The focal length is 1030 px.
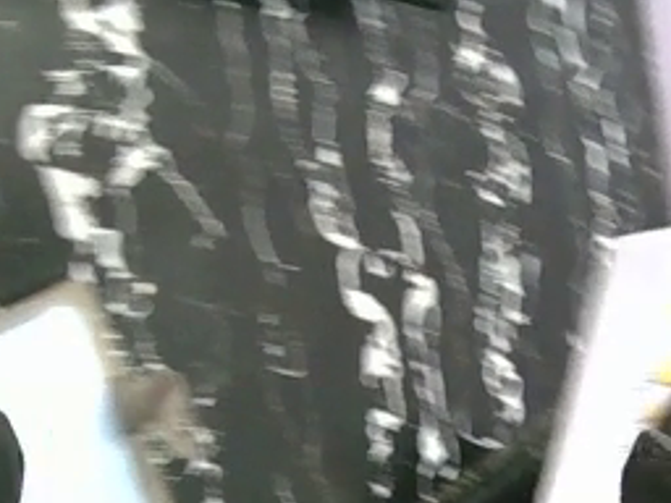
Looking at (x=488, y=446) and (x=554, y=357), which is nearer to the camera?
(x=488, y=446)

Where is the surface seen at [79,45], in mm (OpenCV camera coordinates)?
(-89, -71, 361)

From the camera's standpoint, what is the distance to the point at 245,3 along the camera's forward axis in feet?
1.399

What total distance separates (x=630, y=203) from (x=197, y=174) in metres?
0.398

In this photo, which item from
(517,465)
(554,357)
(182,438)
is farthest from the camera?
(554,357)

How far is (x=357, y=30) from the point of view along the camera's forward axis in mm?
483

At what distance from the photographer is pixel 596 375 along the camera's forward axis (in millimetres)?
167

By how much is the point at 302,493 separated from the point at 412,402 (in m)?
0.089

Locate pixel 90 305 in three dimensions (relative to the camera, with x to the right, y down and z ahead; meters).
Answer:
(-0.085, 0.019, 0.355)

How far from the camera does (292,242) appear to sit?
1.439ft

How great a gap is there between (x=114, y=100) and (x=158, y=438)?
0.122 meters

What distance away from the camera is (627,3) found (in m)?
0.724

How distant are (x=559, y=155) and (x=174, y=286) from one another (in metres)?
0.321

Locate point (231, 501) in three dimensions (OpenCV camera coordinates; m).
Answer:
(-0.041, 0.099, 0.401)

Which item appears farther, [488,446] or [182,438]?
[488,446]

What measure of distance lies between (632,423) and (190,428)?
234 millimetres

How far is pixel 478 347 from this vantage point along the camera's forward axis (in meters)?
0.547

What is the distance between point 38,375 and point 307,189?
0.159 meters

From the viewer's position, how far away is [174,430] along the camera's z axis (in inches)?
14.83

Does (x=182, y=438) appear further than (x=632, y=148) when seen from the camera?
No

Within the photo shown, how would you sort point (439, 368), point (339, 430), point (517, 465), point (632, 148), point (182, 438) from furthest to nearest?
point (632, 148), point (517, 465), point (439, 368), point (339, 430), point (182, 438)

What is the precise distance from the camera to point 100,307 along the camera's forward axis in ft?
1.180

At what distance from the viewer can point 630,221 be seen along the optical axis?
0.705m
